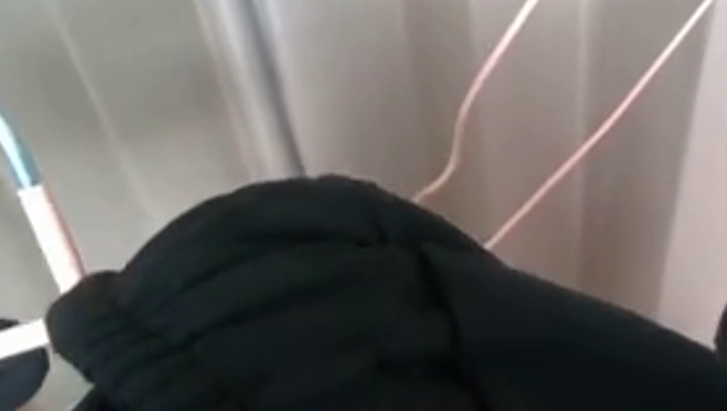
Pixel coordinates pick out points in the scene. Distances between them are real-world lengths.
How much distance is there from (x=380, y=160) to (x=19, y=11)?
36.1 centimetres

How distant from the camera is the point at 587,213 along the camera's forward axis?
93.9 cm

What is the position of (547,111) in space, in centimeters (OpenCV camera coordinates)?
(18.7, -9.5, 84.9)

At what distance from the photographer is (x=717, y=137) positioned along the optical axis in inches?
31.96

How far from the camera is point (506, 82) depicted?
0.839 metres

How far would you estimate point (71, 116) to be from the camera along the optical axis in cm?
95.3

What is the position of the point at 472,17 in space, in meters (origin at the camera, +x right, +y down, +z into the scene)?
(0.103, -0.172, 0.795)

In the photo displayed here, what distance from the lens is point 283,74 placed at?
2.920ft

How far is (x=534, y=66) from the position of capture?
0.816 m

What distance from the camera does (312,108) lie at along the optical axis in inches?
36.15

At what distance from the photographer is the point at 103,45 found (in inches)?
34.66

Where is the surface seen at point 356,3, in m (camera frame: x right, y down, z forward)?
(-0.001, -0.183, 0.819)

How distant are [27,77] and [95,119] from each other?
70 millimetres

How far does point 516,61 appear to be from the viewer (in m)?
0.818
